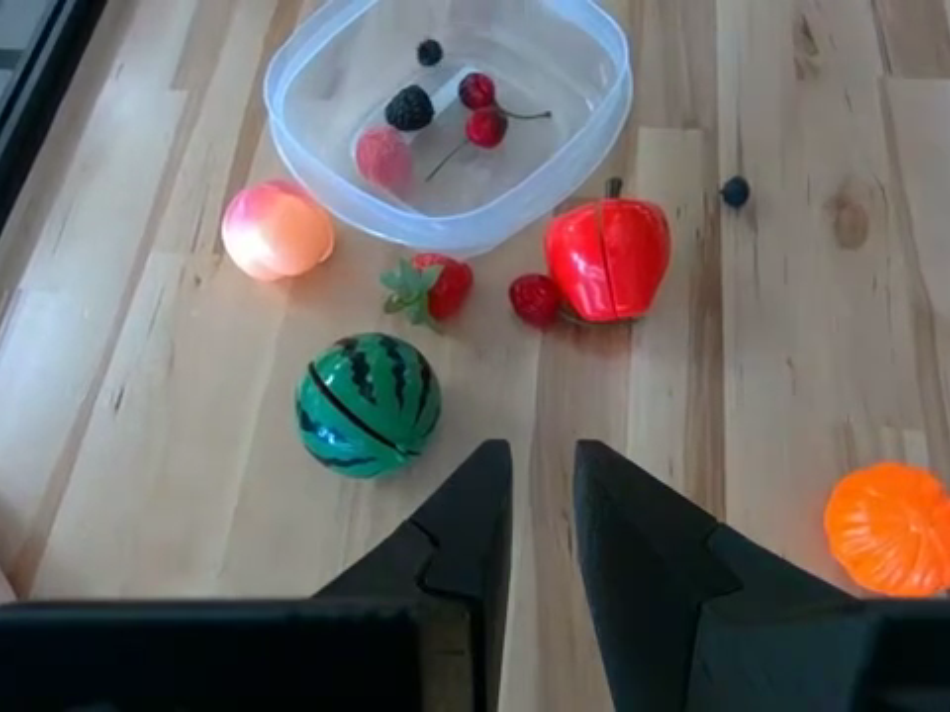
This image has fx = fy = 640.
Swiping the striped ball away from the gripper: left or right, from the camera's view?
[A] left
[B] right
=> [A]
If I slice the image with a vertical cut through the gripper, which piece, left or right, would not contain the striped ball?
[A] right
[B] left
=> [A]
